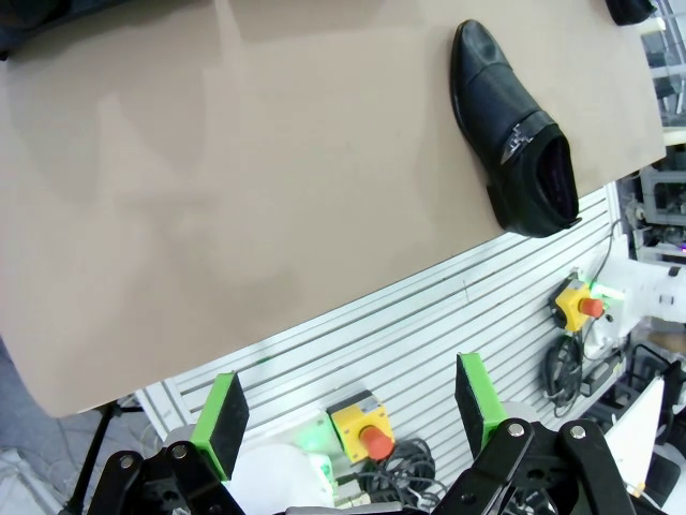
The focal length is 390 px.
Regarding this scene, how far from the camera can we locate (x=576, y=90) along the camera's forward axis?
0.506 metres

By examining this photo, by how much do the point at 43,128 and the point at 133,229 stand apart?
13.8 cm

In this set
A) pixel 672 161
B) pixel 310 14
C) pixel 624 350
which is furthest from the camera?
pixel 672 161

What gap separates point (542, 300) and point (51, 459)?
5.608 feet

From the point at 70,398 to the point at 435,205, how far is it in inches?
17.58

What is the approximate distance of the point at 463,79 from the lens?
39.5 centimetres

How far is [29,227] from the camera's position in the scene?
0.273 m

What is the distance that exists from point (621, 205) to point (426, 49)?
2277 millimetres

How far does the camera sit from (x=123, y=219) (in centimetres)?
31.0

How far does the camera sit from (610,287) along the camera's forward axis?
0.710 meters

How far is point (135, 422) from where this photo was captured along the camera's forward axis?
111.4 cm

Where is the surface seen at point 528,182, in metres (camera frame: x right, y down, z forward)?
(0.197, -0.088, 0.383)

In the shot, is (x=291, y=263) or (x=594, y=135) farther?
(x=594, y=135)

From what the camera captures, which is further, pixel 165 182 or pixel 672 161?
pixel 672 161

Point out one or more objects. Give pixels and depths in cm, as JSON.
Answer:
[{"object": "grey slatted panel", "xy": [450, 321], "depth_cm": 62.9}]

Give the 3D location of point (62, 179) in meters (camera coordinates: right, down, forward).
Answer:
(-0.258, -0.077, 0.281)

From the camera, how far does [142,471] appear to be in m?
0.093

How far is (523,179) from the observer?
0.383 metres
